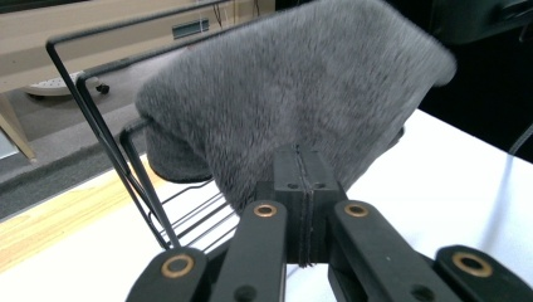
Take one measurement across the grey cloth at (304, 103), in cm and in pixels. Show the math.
Physical span ≈ 17.0 cm
Endpoints: (147, 152), (451, 58)
Span in the image = sqrt((451 - 147)^2 + (152 - 58)^2) = 318 px
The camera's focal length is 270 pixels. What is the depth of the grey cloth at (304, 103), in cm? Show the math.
Depth = focal length * physical span / span in the image = 270 * 17.0 / 318 = 14.4 cm
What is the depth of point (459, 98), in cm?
110.2
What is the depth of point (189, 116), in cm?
12.6
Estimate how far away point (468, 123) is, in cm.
112.1
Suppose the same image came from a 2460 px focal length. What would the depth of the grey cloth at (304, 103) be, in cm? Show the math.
Depth = focal length * physical span / span in the image = 2460 * 17.0 / 318 = 131.5 cm
